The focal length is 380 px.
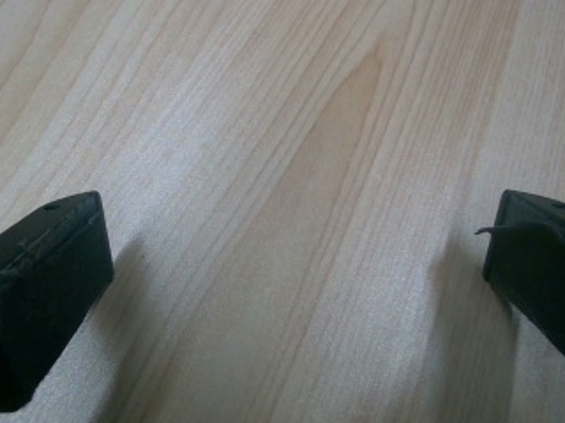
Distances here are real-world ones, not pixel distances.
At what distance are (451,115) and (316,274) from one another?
66mm

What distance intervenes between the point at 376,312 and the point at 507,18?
0.378 ft

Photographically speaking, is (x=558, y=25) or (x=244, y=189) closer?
(x=244, y=189)

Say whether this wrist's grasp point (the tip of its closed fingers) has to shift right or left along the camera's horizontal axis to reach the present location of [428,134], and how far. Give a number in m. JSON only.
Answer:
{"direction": "right", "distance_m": 0.037}

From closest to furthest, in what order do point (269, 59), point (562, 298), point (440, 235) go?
1. point (562, 298)
2. point (440, 235)
3. point (269, 59)

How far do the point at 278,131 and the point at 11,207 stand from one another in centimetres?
7.8

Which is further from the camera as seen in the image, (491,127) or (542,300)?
(491,127)

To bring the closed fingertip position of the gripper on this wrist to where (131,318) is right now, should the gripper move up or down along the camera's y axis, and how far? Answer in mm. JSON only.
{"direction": "down", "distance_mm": 24}

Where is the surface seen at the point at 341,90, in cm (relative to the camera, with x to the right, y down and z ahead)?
(1.8, -3.8, 12.1)

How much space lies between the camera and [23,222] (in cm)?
6.5

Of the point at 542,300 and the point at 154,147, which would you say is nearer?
the point at 542,300

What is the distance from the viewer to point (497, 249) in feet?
0.282

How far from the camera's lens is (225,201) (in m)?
0.105

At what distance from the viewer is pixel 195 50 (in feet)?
0.409

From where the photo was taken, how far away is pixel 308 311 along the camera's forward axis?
96 millimetres

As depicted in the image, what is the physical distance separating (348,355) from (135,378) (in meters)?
0.051

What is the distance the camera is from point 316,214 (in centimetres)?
10.5

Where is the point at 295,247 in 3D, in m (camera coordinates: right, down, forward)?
(0.003, 0.010, 0.101)

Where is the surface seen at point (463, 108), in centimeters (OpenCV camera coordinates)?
(5.6, -3.2, 12.0)

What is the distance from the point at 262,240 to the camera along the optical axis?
0.102 meters

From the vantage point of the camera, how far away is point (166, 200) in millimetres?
105

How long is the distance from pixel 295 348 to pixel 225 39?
0.326 feet

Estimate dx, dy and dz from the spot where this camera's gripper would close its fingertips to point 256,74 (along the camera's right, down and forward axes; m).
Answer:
(-0.015, -0.046, 0.010)

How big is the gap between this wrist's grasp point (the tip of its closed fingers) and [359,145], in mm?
27

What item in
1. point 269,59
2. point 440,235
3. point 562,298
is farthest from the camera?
point 269,59

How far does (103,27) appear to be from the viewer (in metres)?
0.127

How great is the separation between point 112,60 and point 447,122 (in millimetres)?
108
